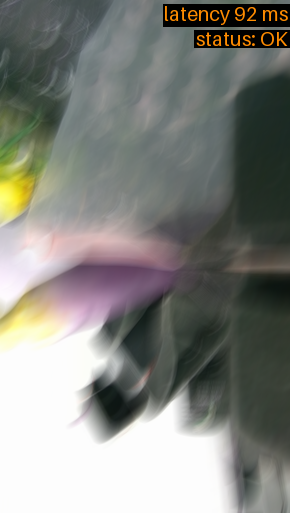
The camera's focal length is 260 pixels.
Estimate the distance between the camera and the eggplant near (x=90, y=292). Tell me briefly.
Approximately 147 millimeters.
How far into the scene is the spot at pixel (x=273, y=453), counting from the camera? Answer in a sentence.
The camera is 30 millimeters from the spot at pixel (x=273, y=453).
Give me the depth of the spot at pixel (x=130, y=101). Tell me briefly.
Roughly 355 millimeters from the viewpoint.
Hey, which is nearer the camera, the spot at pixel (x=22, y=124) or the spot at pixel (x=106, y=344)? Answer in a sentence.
The spot at pixel (x=106, y=344) is nearer.
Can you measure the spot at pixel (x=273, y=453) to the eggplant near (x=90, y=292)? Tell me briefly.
Approximately 126 millimeters.
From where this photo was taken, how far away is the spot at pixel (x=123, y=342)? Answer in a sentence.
Its depth is about 252 millimeters.
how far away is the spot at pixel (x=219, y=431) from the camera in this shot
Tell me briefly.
About 711 millimeters from the camera.
